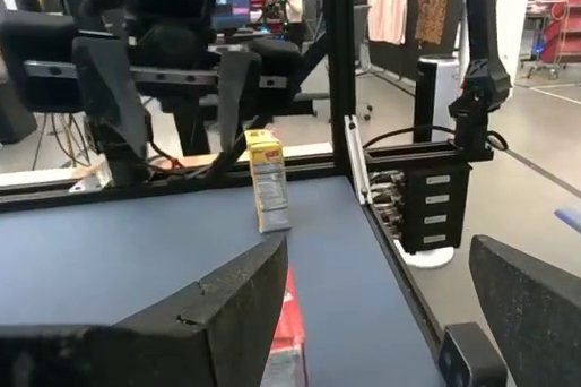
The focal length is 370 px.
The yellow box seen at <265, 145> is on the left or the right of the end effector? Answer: left
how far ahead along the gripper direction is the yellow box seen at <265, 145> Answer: 32.9 centimeters
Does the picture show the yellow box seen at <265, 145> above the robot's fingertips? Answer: yes
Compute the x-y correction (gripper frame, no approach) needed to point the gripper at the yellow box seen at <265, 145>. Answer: 10.9 centimeters to the left and 4.7 centimeters down
